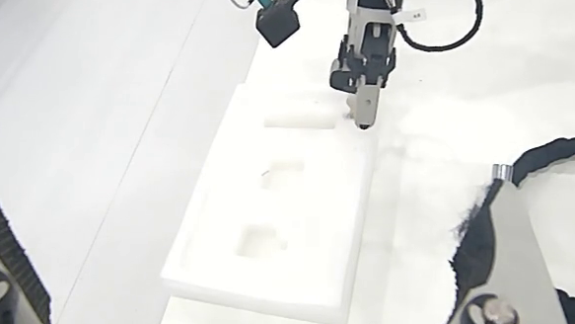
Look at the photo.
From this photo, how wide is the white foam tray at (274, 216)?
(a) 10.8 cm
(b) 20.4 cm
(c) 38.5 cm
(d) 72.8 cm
(b)

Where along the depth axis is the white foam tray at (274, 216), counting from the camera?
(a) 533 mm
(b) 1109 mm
(a)

